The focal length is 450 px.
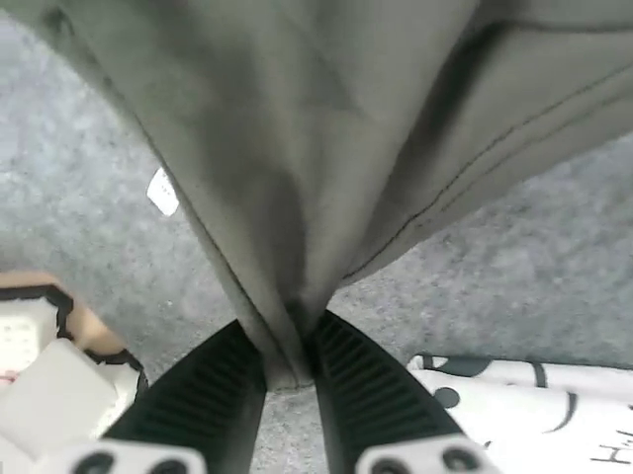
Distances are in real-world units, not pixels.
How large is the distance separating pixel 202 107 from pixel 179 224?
0.071m

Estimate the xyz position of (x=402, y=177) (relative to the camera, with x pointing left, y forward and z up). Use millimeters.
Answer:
(-30, 151, 19)

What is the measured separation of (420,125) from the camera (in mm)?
145

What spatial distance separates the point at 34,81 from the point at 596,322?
25.4 centimetres

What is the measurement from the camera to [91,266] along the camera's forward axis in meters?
0.214

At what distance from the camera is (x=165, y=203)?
193 millimetres

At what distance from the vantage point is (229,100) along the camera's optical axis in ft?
0.466

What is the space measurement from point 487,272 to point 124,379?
200 millimetres

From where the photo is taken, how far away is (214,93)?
142 mm

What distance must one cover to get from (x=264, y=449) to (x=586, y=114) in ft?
0.788

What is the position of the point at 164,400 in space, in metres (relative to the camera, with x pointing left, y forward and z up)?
(0.029, 0.089, -0.033)

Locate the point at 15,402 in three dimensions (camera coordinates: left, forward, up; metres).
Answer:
(0.148, 0.223, -0.084)

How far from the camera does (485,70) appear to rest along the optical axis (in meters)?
0.137

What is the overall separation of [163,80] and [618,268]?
188 mm

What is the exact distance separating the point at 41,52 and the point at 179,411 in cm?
15.0

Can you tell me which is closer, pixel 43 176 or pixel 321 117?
pixel 321 117

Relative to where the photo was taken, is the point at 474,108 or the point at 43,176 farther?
the point at 43,176

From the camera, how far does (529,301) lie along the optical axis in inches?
7.78

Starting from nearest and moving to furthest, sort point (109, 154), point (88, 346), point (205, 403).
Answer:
1. point (205, 403)
2. point (109, 154)
3. point (88, 346)

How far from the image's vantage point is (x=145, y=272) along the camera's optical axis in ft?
0.698

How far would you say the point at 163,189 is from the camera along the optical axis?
0.623ft

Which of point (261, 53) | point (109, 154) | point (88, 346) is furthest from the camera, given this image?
point (88, 346)

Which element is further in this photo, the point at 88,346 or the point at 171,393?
the point at 88,346
